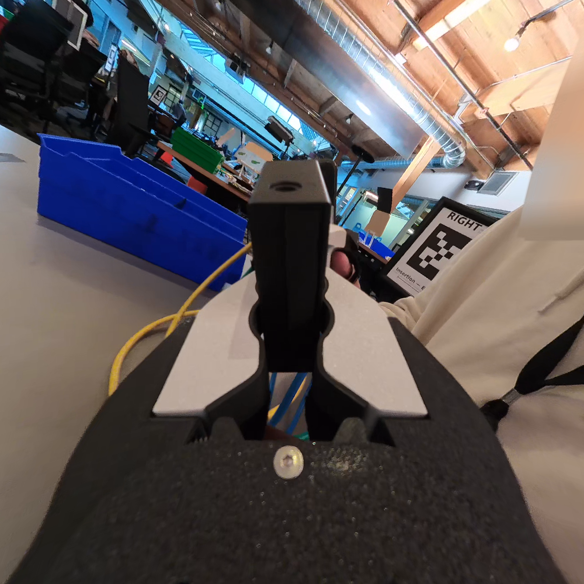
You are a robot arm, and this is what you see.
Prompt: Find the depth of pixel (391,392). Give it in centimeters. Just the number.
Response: 6.6

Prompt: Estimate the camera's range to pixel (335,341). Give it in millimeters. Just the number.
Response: 82

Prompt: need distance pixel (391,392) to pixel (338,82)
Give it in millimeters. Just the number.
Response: 4634

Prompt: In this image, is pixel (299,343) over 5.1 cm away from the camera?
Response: yes

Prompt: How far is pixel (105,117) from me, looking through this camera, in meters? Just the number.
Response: 3.383

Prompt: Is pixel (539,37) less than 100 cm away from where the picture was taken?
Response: no

